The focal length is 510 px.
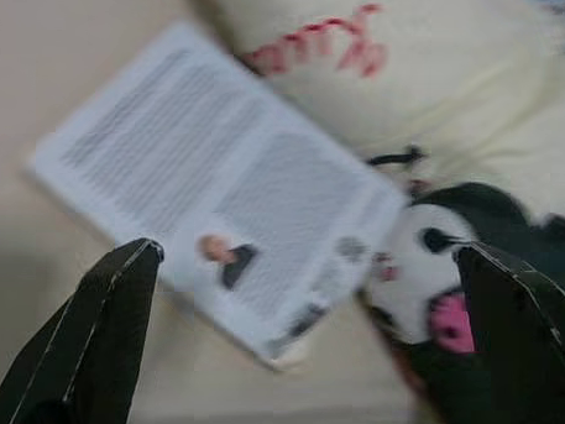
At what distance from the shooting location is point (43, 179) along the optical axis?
0.277 m

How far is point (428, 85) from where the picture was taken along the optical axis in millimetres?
329

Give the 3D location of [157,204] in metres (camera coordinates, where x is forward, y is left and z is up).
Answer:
(0.295, 0.074, 0.005)

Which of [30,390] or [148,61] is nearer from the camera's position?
[30,390]

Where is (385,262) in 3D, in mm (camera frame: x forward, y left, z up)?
(340, -69, -34)

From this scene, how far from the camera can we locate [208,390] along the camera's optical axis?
0.990ft

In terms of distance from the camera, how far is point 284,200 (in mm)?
323

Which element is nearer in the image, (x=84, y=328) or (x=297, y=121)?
(x=84, y=328)

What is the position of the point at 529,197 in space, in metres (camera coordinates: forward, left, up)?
(0.331, -0.162, 0.010)

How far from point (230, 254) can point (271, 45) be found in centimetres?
13.9

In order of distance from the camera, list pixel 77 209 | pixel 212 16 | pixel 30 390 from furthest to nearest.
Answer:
pixel 212 16, pixel 77 209, pixel 30 390

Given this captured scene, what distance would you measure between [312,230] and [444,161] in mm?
101

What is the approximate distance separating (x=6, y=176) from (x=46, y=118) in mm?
42

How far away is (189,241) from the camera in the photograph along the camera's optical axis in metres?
0.296

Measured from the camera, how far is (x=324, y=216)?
0.328 m

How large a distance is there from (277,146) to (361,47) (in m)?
0.084

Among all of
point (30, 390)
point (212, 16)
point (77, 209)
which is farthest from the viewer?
point (212, 16)

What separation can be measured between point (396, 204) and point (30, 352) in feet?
0.961

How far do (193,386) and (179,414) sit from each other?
17 mm

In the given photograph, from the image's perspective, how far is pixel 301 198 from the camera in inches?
12.86

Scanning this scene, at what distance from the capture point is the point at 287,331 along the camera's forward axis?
0.998 feet

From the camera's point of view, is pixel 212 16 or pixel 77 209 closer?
pixel 77 209

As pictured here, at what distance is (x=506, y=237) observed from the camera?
0.323 meters
